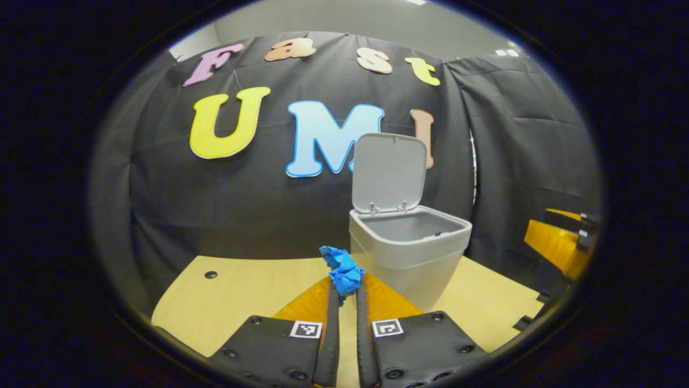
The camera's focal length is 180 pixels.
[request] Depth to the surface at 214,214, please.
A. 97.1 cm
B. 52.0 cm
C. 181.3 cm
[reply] B.
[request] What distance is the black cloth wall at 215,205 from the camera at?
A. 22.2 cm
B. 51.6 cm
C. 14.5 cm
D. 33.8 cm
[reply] B.
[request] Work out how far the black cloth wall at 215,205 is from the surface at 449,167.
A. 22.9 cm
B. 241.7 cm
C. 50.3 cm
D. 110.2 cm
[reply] D.
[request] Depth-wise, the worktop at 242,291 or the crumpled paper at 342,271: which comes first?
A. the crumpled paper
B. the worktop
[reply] A.
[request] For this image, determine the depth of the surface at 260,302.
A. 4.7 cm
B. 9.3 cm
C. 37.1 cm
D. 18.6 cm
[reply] C.
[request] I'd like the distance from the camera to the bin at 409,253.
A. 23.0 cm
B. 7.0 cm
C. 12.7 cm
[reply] A.
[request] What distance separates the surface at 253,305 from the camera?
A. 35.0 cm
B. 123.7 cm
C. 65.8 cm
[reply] A.
